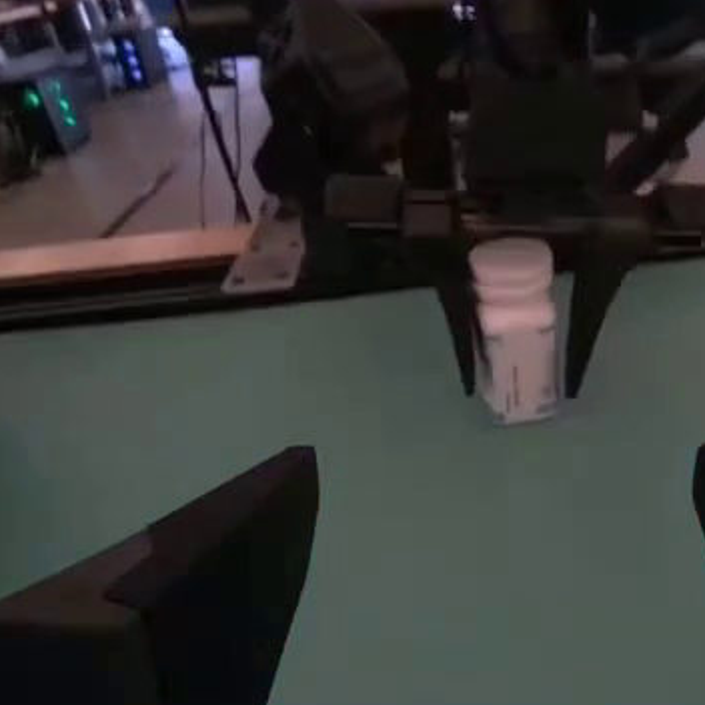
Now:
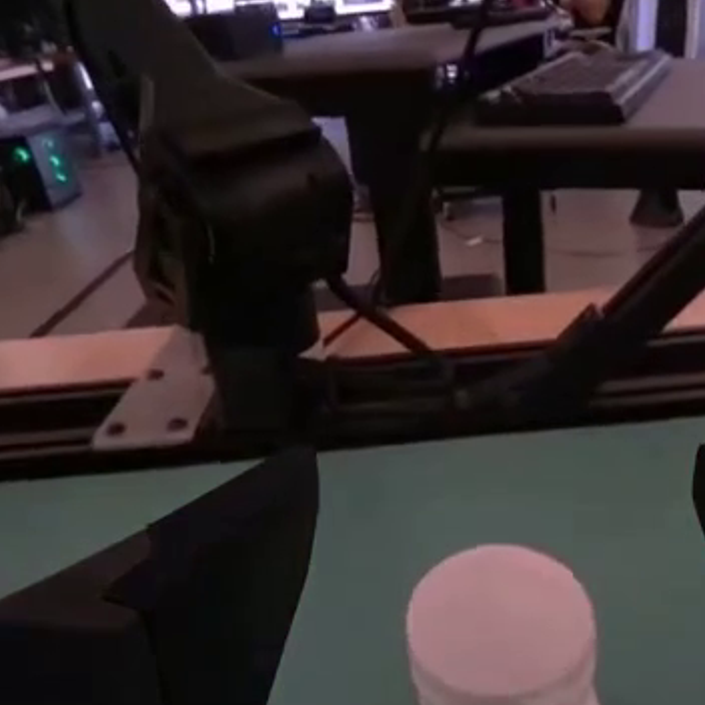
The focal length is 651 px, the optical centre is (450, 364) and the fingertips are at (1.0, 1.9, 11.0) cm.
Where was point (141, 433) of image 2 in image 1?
[256, 282]
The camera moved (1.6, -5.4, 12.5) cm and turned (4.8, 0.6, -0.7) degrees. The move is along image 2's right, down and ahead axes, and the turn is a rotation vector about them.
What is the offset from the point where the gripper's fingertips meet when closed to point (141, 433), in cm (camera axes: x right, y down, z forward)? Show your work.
Same point in image 1: (256, 282)
Lens distortion: small
Without the rotation = (256, 282) rotated by (-4.8, -0.6, 0.7) degrees = (251, 334)
Parallax in x = 251 - 141 = 110 px
Pixels from centre = 251 - 450 = -199 px
Depth = (focal length * move right - pixels from centre * move ahead) / parallax = (651 * 1.6 - (-199) * 12.5) / 110 = (1041.6 - (-2487.5)) / 110 = 3529.1 / 110 = 32.1 cm
Right of the camera ~ -15.4 cm
Down from the camera ~ 3.4 cm
From the fingertips = (right, down, depth) - fingertips = (-15.4, 3.4, 32.1) - (1.0, 1.9, 11.0) = (-16.4, 1.5, 21.1) cm
Between the fingers? no
